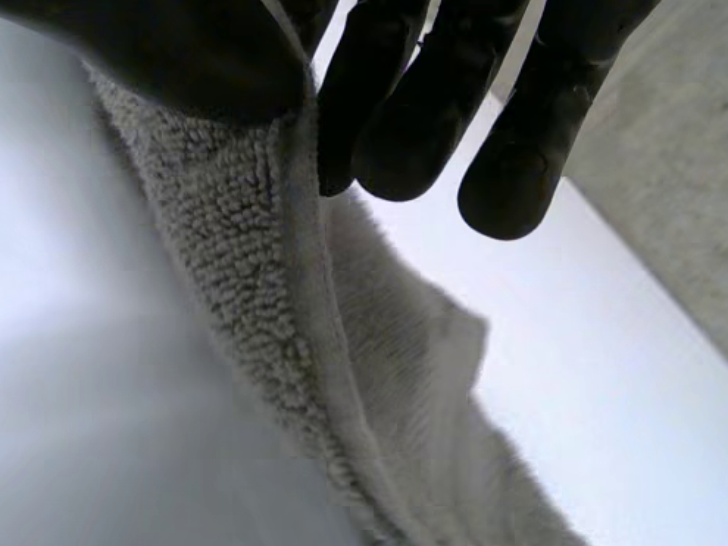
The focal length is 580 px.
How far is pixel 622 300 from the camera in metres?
0.52

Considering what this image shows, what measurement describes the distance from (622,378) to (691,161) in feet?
0.91

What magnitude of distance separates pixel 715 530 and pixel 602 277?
0.716ft

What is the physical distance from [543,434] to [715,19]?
1.511ft

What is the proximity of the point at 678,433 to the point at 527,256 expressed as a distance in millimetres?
159

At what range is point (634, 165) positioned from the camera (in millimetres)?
614

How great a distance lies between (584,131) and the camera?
0.64 meters

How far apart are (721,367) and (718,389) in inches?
2.02

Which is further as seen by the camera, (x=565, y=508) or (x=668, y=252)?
(x=668, y=252)

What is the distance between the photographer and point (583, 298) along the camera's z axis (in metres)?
0.47

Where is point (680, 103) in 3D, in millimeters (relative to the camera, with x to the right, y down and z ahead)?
(309, -166, 579)

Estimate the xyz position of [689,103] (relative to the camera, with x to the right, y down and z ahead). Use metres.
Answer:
(0.315, -0.165, 0.575)

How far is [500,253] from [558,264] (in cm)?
7.9

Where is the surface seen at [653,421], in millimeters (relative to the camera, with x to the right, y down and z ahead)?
(196, 100, 412)

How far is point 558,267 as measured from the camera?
48.3 cm

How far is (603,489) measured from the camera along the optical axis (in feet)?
1.06

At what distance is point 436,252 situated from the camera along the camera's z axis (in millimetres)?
377

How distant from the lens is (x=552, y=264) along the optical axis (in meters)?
0.48

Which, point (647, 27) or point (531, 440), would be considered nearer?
point (531, 440)

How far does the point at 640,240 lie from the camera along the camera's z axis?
62.0cm
